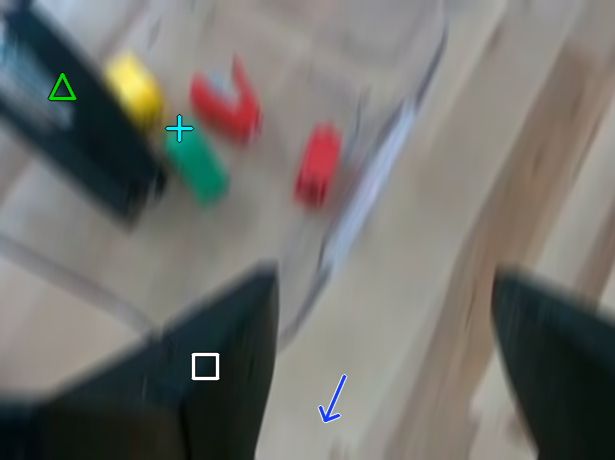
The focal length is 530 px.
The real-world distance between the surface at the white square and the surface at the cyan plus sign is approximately 22.3 centimeters.
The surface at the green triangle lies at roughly 25.9 centimeters from the camera.
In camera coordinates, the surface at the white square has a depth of 6.8 centimeters.
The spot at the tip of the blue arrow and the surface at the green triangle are 21.4 centimeters apart.
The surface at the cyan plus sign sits 27.3 centimeters from the camera.
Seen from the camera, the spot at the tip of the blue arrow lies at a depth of 28.1 centimeters.
